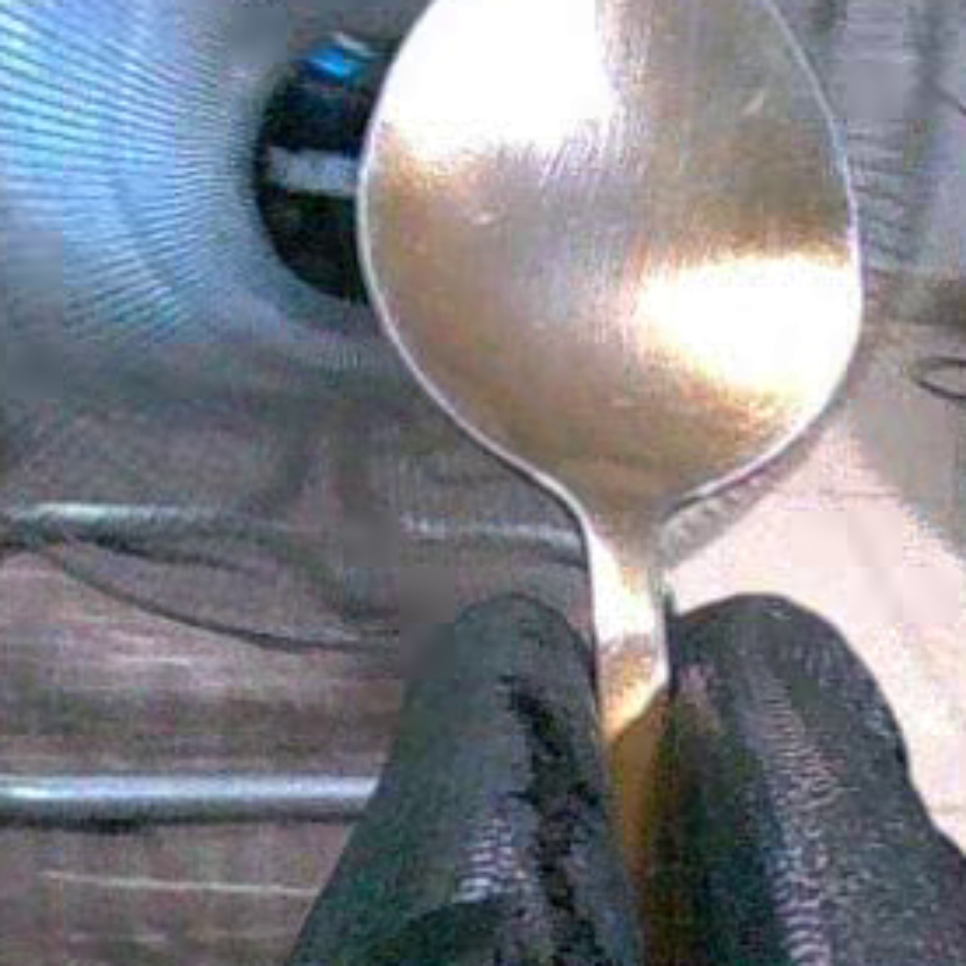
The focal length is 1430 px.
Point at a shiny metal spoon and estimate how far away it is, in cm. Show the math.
Position in the image: (614, 204)
Edges: (479, 440), (855, 268)
Size in pixels = sqrt((855 - 479)^2 + (440 - 268)^2) = 413 px
Actual size ≈ 3.7 cm
Depth = focal length * actual size / size in pixels = 1430 * 3.7 / 413 = 12.8 cm
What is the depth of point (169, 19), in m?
0.469
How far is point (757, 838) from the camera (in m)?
0.069
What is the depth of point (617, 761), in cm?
9.8
